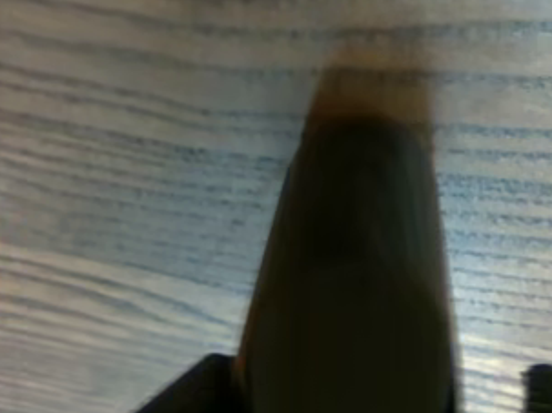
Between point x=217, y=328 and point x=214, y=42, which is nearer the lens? Point x=214, y=42 is closer.
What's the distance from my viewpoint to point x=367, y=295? That's 8.5 cm.
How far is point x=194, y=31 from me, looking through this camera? The depth is 12.5 cm.
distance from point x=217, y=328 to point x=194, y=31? It's about 8.5 cm.
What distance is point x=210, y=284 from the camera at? Maybe 16.4 cm.
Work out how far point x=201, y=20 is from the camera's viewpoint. Close to 12.3 cm.
